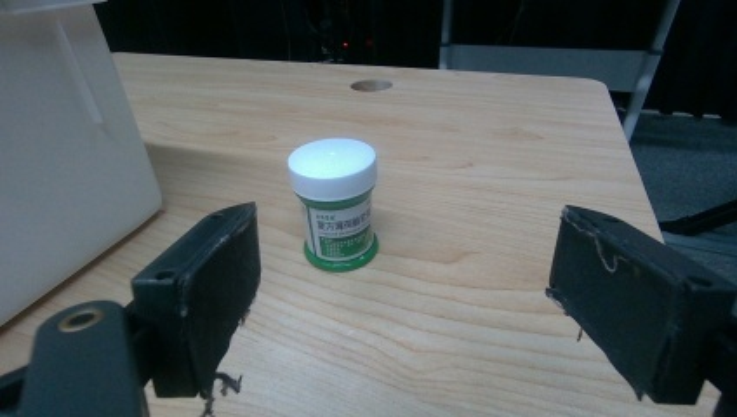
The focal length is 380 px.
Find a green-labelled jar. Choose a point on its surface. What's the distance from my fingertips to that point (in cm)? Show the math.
Where the fingertips would meet: pixel (397, 230), depth ≈ 11.2 cm
Green-labelled jar: pixel (331, 162), depth ≈ 16.9 cm
Ahead = object depth − fingertip depth = 16.9 − 11.2 = 5.7 cm
Right of the fingertips ≈ -2.5 cm
Down from the fingertips ≈ -2.7 cm
Total distance = √(ahead² + right² + down²) = √(5.7² + (-2.5)² + (-2.7)²) = 6.8 cm
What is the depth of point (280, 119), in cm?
36.8
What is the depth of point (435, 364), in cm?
14.5
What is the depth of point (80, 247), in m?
0.192
